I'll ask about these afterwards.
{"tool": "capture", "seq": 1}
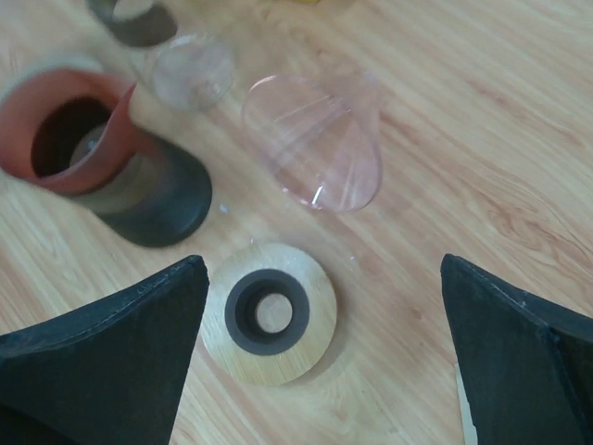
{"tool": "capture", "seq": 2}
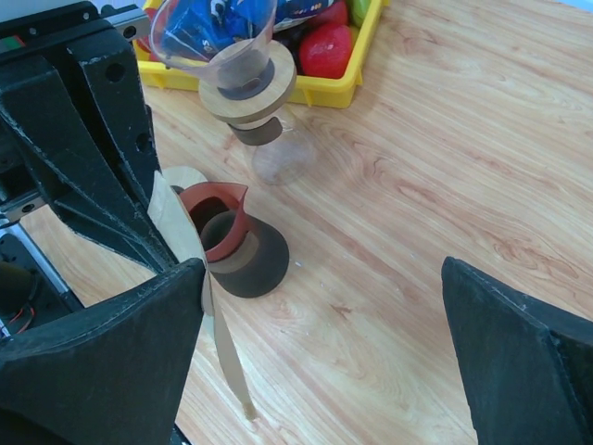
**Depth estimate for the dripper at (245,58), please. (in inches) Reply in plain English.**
Somewhere near 13.8 in.

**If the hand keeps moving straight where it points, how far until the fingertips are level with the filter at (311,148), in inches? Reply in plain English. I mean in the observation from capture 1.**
Approximately 7.2 in.

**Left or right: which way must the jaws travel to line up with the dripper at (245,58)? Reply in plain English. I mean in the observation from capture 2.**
That's left.

